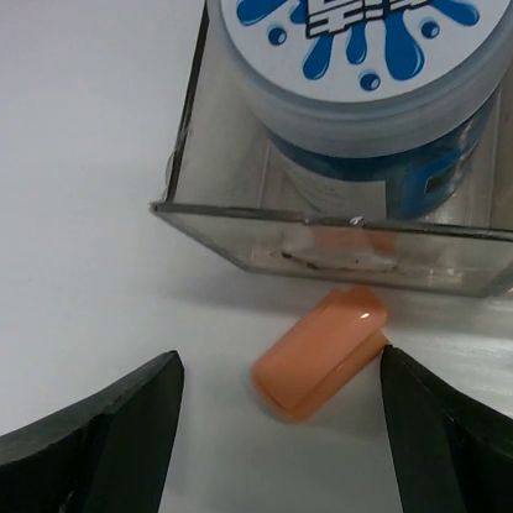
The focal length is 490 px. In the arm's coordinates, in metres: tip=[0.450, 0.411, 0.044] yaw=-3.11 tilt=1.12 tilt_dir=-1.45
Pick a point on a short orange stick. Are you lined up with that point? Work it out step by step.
Short orange stick: at (318, 351)
Where the gripper would land if lowered vertically: (280, 363)
Offset right in the picture ≈ 0.013 m
Offset up in the picture ≈ 0.002 m
Picture right, in the arm's axes = (cos(yaw), sin(yaw)) = (cos(-3.11), sin(-3.11)) = (-1.000, -0.032)
Picture up, in the arm's axes = (-sin(yaw), cos(yaw)) = (0.032, -1.000)
Move = offset right × picture right + offset up × picture up = 0.013 × (-1.000, -0.032) + 0.002 × (0.032, -1.000) = (-0.013, -0.002) m
New position = tip + move = (0.450, 0.411) + (-0.013, -0.002) = (0.437, 0.409) m
Distance to move = √((-0.013)² + (-0.002)²) = 0.013 m
Lined up (within 0.02 m)? 0.013 < 0.02, so yes
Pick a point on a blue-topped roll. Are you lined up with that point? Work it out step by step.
Blue-topped roll: at (376, 50)
Where the gripper would land if lowered vertically: (280, 363)
Offset right in the picture ≈ 0.034 m
Offset up in the picture ≈ 0.045 m
Picture right, in the arm's axes = (cos(yaw), sin(yaw)) = (cos(-3.11), sin(-3.11)) = (-1.000, -0.032)
Picture up, in the arm's axes = (-sin(yaw), cos(yaw)) = (0.032, -1.000)
Move = offset right × picture right + offset up × picture up = 0.034 × (-1.000, -0.032) + 0.045 × (0.032, -1.000) = (-0.033, -0.046) m
New position = tip + move = (0.450, 0.411) + (-0.033, -0.046) = (0.417, 0.365) m
Distance to move = √((-0.033)² + (-0.046)²) = 0.057 m
Lined up (within 0.02 m)? 0.057 ≥ 0.02, so no
